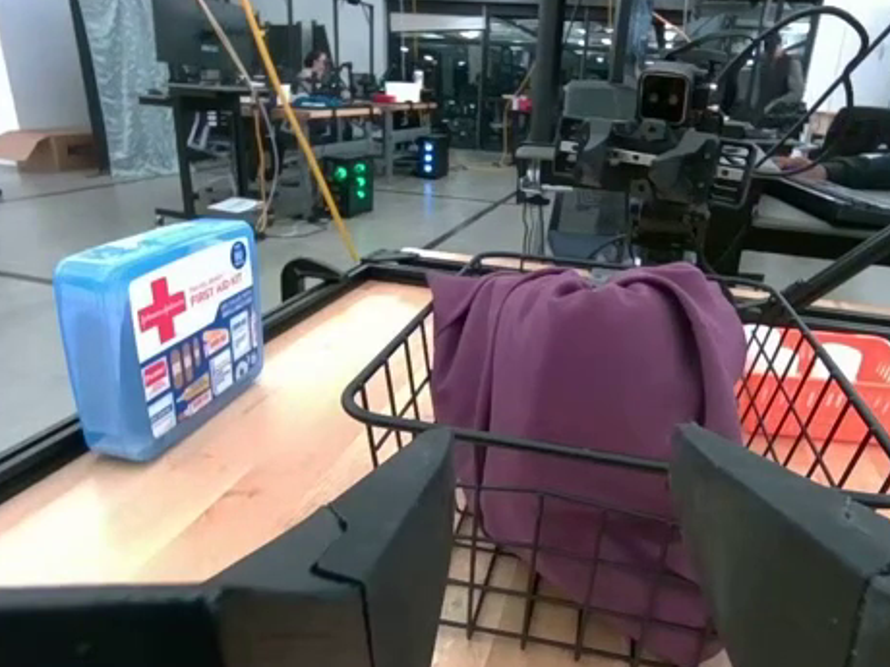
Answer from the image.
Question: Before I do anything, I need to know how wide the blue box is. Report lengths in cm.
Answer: roughly 14.6cm

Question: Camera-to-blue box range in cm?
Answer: Maybe 39.2cm.

